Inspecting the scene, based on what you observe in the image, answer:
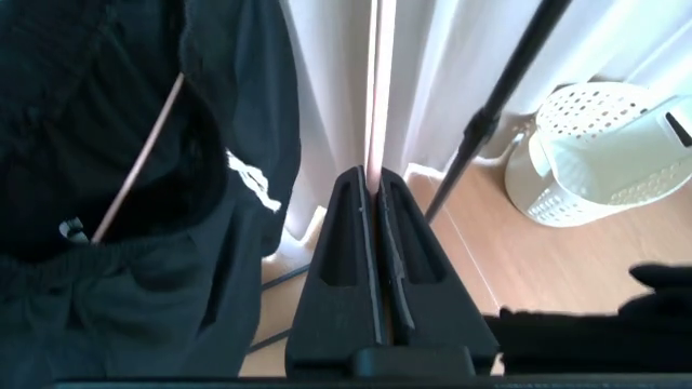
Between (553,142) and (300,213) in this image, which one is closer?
(300,213)

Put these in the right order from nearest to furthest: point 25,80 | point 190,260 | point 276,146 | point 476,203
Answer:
point 25,80 → point 190,260 → point 276,146 → point 476,203

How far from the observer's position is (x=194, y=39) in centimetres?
26.3

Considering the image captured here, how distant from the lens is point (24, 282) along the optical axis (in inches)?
7.29

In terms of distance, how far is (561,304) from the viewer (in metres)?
1.090

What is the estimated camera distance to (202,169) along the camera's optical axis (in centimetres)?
28.9

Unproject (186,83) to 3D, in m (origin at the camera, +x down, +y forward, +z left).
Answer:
(-0.084, 0.274, 0.120)

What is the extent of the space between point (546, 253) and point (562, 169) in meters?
0.297

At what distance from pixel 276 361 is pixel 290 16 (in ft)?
3.303

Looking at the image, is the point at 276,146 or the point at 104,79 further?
the point at 276,146

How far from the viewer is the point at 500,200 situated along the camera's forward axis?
1224mm

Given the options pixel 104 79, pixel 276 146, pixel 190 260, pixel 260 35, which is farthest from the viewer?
pixel 276 146

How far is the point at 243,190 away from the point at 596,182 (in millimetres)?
1243

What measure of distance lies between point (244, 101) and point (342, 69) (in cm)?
25.3

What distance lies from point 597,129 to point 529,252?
1.494 ft

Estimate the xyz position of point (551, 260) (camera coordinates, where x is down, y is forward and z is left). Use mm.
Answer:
(221, 1140, -678)

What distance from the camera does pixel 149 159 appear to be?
260 millimetres

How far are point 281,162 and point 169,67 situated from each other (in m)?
0.217

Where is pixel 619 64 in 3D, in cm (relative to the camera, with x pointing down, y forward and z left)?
(-35.6, 97.5, -76.7)

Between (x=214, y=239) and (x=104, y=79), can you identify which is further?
(x=214, y=239)

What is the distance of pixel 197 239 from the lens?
0.959 ft

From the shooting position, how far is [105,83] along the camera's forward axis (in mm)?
234

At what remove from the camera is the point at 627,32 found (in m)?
0.828
